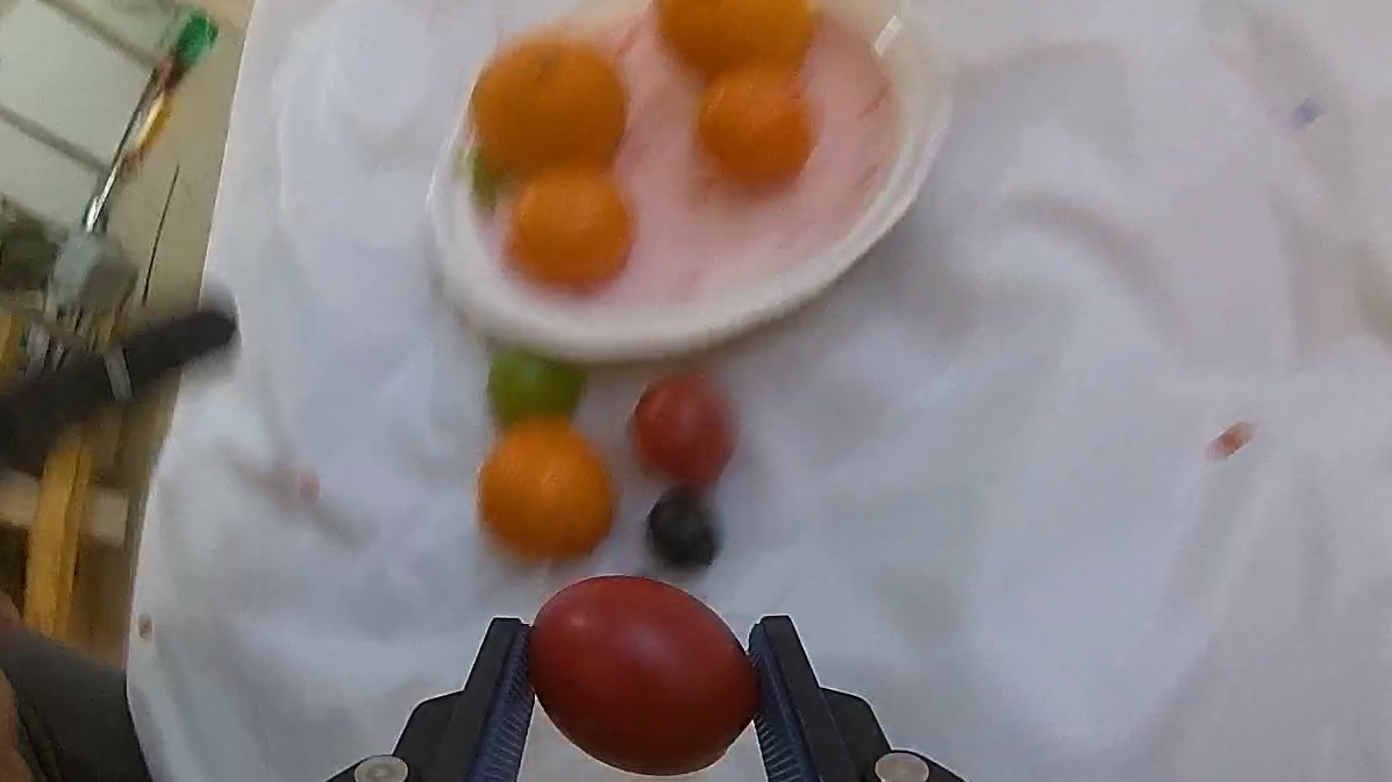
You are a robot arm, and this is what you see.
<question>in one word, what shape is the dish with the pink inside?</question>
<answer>oval</answer>
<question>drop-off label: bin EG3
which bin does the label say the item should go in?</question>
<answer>bin EG3</answer>
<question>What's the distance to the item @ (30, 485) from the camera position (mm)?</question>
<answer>1153 millimeters</answer>
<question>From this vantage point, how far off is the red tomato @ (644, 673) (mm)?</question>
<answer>103 millimeters</answer>
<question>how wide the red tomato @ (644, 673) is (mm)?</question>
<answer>38 millimeters</answer>
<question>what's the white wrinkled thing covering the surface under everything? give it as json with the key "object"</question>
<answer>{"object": "cloth"}</answer>
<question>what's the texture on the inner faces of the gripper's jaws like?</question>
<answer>fine ridges</answer>
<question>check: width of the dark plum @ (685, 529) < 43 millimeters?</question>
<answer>yes</answer>
